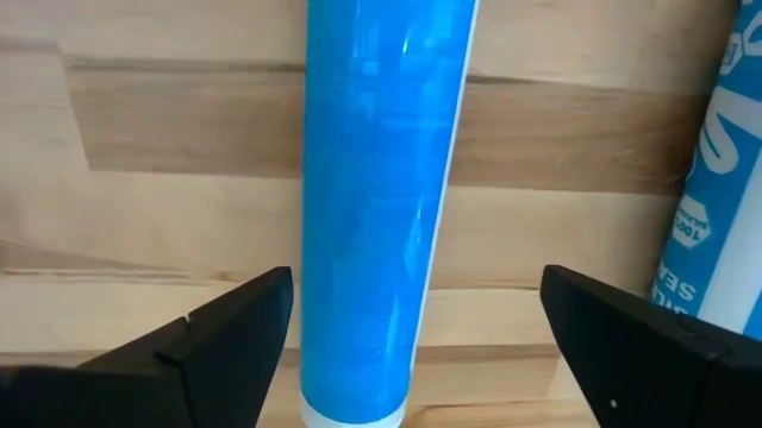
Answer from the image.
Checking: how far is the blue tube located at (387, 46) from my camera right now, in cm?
9.1
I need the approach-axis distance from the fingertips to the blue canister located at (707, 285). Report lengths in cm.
3.6
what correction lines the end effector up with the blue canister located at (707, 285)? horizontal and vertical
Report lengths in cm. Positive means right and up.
11.6, -2.3
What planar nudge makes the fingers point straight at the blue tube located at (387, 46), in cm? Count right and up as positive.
-1.0, 6.1
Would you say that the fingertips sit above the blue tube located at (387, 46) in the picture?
no
